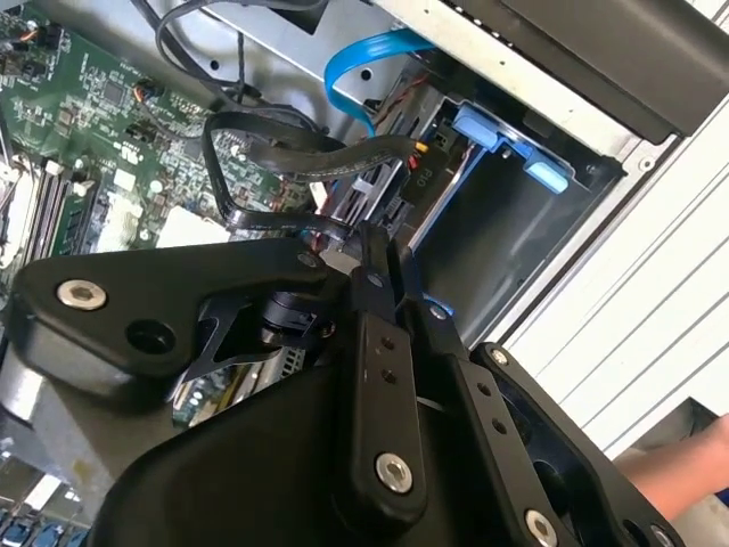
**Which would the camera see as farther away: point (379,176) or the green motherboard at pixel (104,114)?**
The green motherboard at pixel (104,114) is further.

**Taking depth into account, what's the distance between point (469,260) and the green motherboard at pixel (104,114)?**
Around 258 millimeters, point to point.

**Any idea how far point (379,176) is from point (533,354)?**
Looks like 261 millimeters.

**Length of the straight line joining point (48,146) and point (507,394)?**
About 345 millimeters apart.

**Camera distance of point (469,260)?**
Approximately 250 millimeters.

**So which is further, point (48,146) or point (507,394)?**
Point (48,146) is the more distant one.

